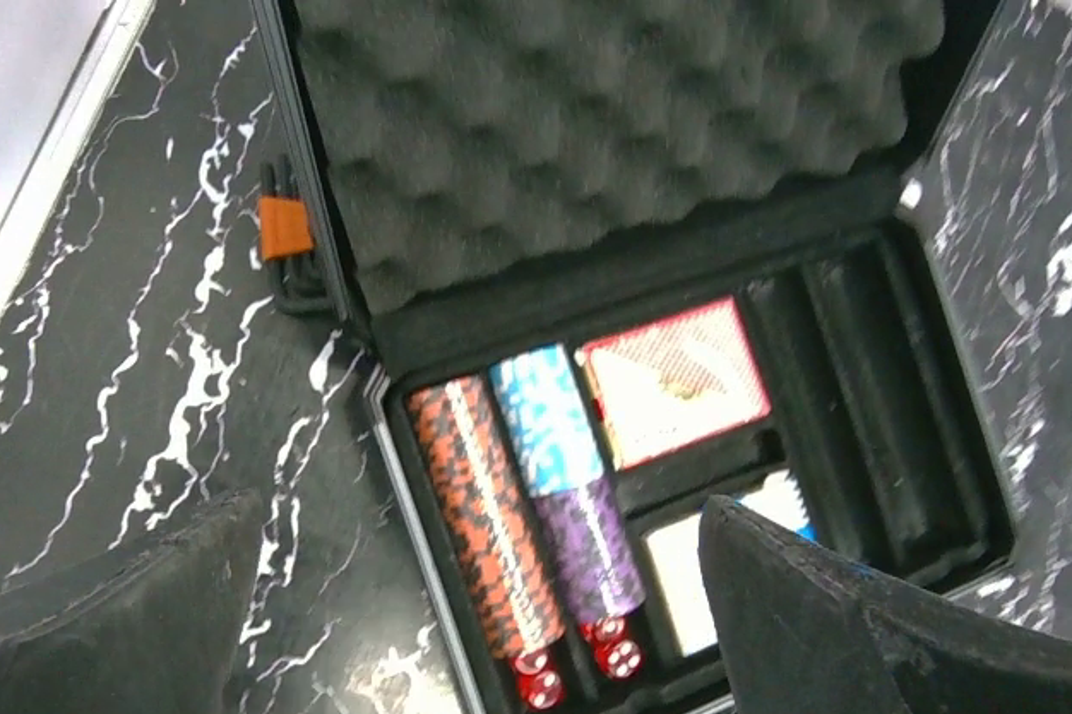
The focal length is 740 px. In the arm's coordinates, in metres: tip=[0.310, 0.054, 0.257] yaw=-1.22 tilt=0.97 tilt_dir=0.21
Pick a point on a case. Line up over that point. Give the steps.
Case: at (807, 252)
Spot straight below the gripper: (398, 489)
Offset right in the picture ≈ 0.216 m
Offset up in the picture ≈ 0.127 m
Picture right, in the arm's axes = (cos(yaw), sin(yaw)) = (cos(-1.22), sin(-1.22)) = (0.344, -0.939)
Picture up, in the arm's axes = (-sin(yaw), cos(yaw)) = (0.939, 0.344)
Move = offset right × picture right + offset up × picture up = 0.216 × (0.344, -0.939) + 0.127 × (0.939, 0.344) = (0.194, -0.159) m
New position = tip + move = (0.310, 0.054) + (0.194, -0.159) = (0.504, -0.105) m
Length of the move = √(0.194² + (-0.159)²) = 0.251 m
Lined up to begin with (within 0.02 m)? 0.251 ≥ 0.02, so no
